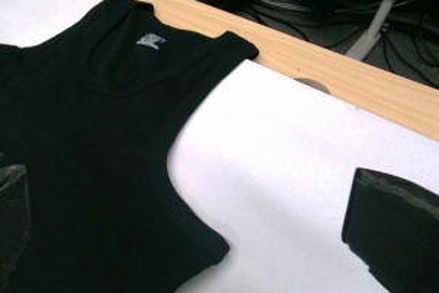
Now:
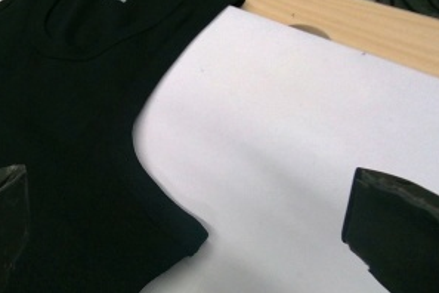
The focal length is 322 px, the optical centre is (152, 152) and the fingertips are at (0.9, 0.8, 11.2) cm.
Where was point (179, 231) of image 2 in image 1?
[205, 243]
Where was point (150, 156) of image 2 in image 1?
[180, 182]
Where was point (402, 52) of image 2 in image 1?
[389, 108]
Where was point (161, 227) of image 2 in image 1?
[190, 239]
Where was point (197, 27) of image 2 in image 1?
[219, 75]
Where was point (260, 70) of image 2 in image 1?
[272, 116]
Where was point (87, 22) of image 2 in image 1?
[125, 64]
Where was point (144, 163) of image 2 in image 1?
[175, 187]
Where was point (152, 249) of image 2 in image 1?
[184, 257]
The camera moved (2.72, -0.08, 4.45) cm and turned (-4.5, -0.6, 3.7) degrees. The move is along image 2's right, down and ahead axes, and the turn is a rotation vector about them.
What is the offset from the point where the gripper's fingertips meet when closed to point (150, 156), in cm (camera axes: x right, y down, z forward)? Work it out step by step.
Match in image 1: (180, 182)
Lens distortion: small
With the camera's turn undone = (180, 182) rotated by (4.5, 0.6, -3.7) degrees = (184, 155)
Disparity in x = 184 − 150 = 34 px
Pixels from centre = 184 − 152 = 32 px
Depth = (focal length × move right − pixels from centre × move ahead) / disparity = (322 × 2.72 − 32 × 4.45) / 34 = (875.84 − 142.4) / 34 = 733.44 / 34 = 21.6 cm
Right of the camera = (x − centre x) × depth / focal length = (150 − 152) × 21.6 / 322 = -0.1 cm
Down from the camera = (y − centre y) × depth / focal length = (156 − 152) × 21.6 / 322 = 0.3 cm
From the fingertips = (right, down, depth) − fingertips = (-0.1, 0.3, 21.6) − (0.9, 0.8, 11.2) = (-1.0, -0.5, 10.4) cm
Between the fingers? no
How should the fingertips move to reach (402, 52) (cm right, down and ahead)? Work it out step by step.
Match in image 1: (389, 108)
Lens distortion: small
With the camera's turn undone = (389, 108) rotated by (4.5, 0.6, -3.7) degrees = (394, 66)
Disparity in y = 66 − 52 = 14 px
Pixels from centre = 66 − 152 = -86 px
Depth = (focal length × move down − pixels from centre × move ahead) / disparity = (322 × (-0.08) − (-86) × 4.45) / 14 = (-25.76 − (-382.7)) / 14 = 356.94 / 14 = 25.5 cm
Right of the camera ≈ 20.0 cm
Down from the camera ≈ -8.0 cm
From the fingertips = (right, down, depth) − fingertips = (20.0, -8.0, 25.5) − (0.9, 0.8, 11.2) = (19.1, -8.8, 14.3) cm
Between the fingers? no
